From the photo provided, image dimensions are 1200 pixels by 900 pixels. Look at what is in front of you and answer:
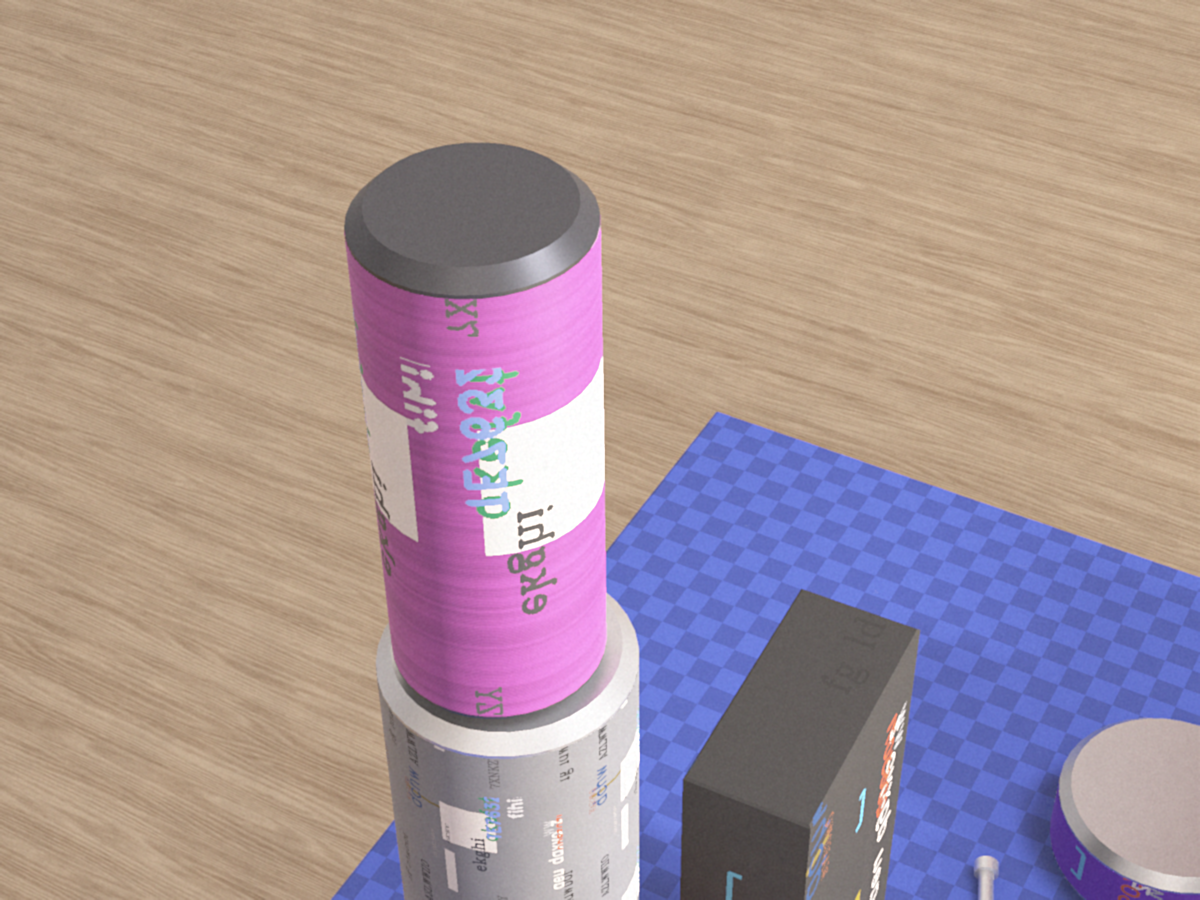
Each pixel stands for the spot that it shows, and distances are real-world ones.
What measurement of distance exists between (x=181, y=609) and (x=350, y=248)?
1678 mm

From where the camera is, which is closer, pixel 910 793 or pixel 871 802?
pixel 871 802

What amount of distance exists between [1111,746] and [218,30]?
233.7cm

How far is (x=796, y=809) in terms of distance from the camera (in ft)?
1.954

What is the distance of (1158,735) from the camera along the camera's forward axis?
80.3cm

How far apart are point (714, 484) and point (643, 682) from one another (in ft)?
0.427

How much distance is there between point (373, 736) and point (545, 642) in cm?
147.1

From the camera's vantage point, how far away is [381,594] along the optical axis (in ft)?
6.738

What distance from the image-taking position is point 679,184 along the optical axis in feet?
8.514

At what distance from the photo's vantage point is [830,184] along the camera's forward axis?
259.1 cm

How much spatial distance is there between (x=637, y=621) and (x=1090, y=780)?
0.213 metres

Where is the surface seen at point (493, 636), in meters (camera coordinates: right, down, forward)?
(-0.024, 0.043, 0.468)

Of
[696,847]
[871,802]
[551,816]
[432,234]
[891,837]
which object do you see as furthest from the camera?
[891,837]

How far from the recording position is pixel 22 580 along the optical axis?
6.806 ft

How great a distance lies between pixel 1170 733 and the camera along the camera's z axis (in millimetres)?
804

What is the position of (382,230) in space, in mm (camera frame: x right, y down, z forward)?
(-44, -44, 413)

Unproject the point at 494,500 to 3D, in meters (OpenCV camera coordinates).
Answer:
(-0.023, 0.011, 0.440)

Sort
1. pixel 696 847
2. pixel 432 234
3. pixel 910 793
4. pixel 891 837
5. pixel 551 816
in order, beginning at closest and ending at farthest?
pixel 432 234
pixel 551 816
pixel 696 847
pixel 891 837
pixel 910 793

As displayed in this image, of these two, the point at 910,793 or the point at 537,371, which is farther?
the point at 910,793

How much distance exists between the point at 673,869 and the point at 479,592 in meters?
0.371

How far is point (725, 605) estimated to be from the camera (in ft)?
2.979

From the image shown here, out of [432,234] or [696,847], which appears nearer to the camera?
[432,234]

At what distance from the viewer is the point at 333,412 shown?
2267mm
